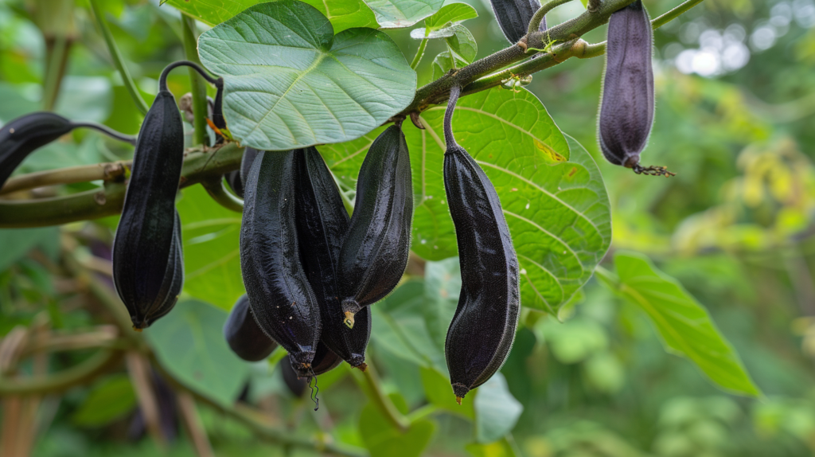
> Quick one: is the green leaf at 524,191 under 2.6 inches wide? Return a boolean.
false
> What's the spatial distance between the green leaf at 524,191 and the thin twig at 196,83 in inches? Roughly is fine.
The actual distance between the green leaf at 524,191 and the thin twig at 196,83 is close to 6 inches.
